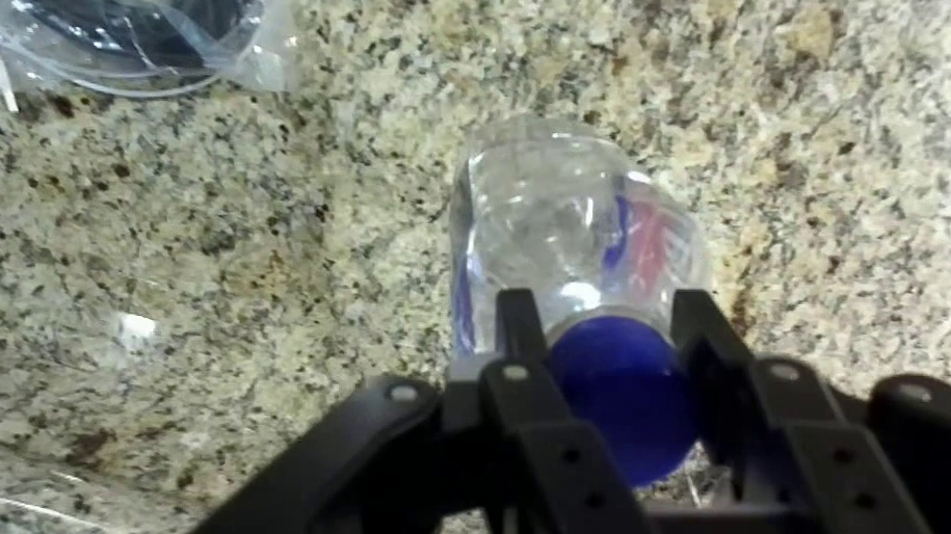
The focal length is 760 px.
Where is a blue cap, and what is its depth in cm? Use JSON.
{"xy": [617, 373], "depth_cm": 14.5}
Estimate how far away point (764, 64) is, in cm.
37.3
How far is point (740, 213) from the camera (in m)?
0.405
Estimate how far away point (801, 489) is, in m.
0.093
